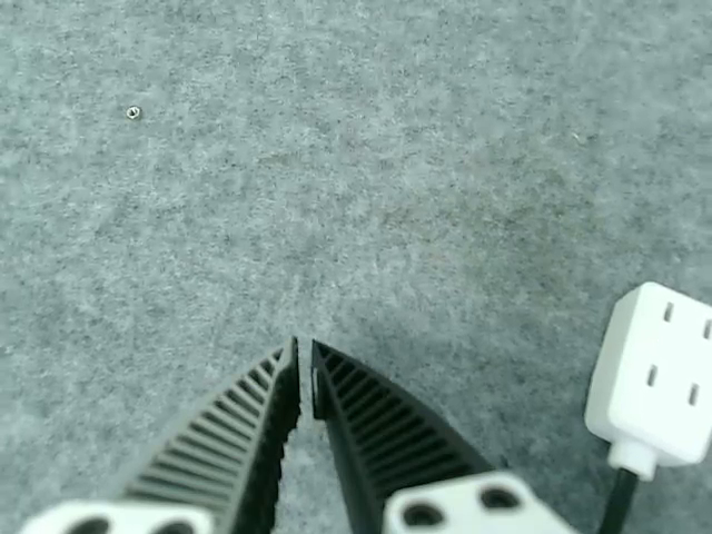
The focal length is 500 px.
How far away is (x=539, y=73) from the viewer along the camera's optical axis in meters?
0.21

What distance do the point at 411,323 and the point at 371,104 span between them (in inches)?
3.60

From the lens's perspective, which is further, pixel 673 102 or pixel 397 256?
pixel 673 102

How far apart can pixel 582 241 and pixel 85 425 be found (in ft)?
0.59

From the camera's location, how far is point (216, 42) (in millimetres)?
214

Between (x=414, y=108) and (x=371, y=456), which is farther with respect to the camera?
(x=414, y=108)

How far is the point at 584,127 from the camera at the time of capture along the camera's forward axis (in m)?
0.20

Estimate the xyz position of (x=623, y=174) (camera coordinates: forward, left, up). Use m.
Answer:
(0.192, -0.103, 0.036)

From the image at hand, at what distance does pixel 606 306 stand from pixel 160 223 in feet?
0.53

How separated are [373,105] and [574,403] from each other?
0.435ft

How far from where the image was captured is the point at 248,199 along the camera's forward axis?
0.617 feet

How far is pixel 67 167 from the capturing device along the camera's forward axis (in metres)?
0.19

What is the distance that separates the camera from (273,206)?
187 millimetres

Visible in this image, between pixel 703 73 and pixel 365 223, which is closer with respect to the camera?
pixel 365 223

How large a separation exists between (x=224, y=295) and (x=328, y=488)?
72mm

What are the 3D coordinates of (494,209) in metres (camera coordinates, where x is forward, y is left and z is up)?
(0.187, -0.052, 0.022)

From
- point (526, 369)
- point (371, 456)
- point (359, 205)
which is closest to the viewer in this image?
point (371, 456)

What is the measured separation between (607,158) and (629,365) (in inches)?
3.43

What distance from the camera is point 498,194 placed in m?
0.19

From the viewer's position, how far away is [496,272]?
0.585 feet

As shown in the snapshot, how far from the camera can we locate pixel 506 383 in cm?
16.5

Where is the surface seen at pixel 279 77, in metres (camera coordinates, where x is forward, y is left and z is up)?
(0.207, 0.030, 0.079)

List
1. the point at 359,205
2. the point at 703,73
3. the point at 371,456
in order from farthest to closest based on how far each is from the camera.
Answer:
the point at 703,73 > the point at 359,205 > the point at 371,456
